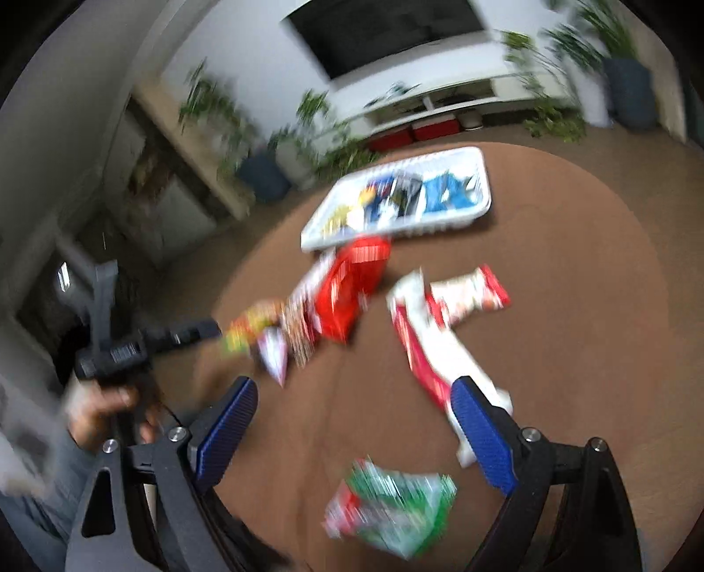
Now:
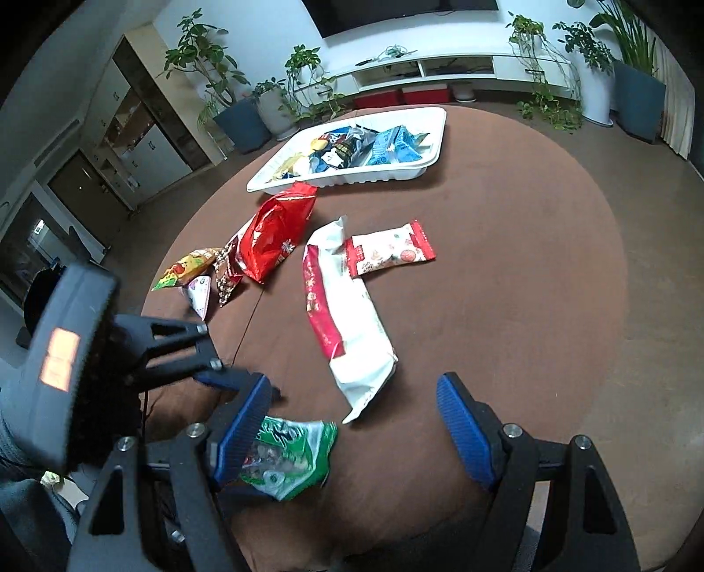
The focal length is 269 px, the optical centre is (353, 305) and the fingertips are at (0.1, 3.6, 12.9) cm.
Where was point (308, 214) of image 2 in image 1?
[382, 268]
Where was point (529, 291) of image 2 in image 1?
[595, 323]
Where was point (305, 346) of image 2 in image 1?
[411, 402]
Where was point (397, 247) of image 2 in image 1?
[477, 297]
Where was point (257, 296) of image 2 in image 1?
[341, 356]
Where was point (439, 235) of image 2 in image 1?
[509, 280]
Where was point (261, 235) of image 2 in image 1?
[338, 293]
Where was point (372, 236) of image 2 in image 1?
[449, 287]
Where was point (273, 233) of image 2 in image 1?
[350, 290]
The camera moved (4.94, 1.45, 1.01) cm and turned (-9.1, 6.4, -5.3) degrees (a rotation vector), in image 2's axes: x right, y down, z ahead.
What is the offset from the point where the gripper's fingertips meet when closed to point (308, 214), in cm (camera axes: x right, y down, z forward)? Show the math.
In image 1: (382, 268)
Lens distortion: small
Corrected for the turn = (382, 268) rotated by (9.1, -6.4, 5.3) degrees = (358, 225)
Disparity in x = 358 − 308 = 50 px
Pixels from centre = 358 − 353 = 5 px
Depth = (focal length × move right − pixels from centre × move ahead) / disparity = (269 × 4.94 − 5 × 1.01) / 50 = (1328.86 − 5.05) / 50 = 1323.81 / 50 = 26.5 cm
Right of the camera ≈ -4.6 cm
Down from the camera ≈ -9.4 cm
From the fingertips = (right, down, depth) − fingertips = (-4.6, -9.4, 26.5) − (0.1, 3.6, 12.9) = (-4.7, -13.0, 13.6) cm
Would closing now pinch that exact spot? no
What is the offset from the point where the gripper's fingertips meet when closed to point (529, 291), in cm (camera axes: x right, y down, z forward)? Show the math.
In image 1: (595, 323)
Lens distortion: too large to triangulate
Depth ≈ 16.2 cm
Right of the camera ≈ 12.6 cm
Down from the camera ≈ -1.0 cm
From the fingertips = (right, down, depth) − fingertips = (12.6, -1.0, 16.2) − (0.1, 3.6, 12.9) = (12.5, -4.6, 3.3) cm
Would closing now pinch that exact spot? no
